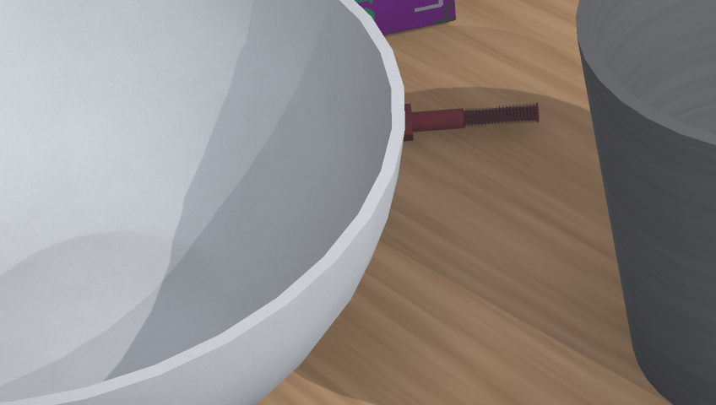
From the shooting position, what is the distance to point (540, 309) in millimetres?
418

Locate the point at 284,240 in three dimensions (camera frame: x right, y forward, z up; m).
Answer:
(-0.019, 0.427, -0.010)

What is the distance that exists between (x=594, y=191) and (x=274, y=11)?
0.328 feet

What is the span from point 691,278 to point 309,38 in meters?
0.128

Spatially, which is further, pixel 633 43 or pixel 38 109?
pixel 38 109

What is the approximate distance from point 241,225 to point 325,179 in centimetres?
3.2

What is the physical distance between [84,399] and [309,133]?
0.131 m

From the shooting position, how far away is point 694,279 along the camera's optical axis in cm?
34.7

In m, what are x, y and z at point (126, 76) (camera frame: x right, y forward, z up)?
(-0.064, 0.456, 0.035)

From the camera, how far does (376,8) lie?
1.634 feet

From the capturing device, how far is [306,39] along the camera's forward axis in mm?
426

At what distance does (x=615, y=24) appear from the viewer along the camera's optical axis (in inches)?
14.35

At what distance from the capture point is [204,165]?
45.0 centimetres

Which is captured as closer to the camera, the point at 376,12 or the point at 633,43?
the point at 633,43

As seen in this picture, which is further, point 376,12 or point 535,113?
point 376,12

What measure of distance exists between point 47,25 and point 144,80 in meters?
0.030

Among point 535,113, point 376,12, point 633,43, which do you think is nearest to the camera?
point 633,43

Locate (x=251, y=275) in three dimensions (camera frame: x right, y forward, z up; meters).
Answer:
(-0.028, 0.428, -0.019)

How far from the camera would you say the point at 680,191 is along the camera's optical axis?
1.077 feet

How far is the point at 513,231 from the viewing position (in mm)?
440

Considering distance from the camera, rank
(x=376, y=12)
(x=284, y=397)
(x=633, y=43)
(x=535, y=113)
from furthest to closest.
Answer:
(x=376, y=12) > (x=535, y=113) > (x=284, y=397) > (x=633, y=43)

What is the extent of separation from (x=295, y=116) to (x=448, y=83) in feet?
0.237

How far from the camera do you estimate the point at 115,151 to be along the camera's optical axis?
0.457 meters
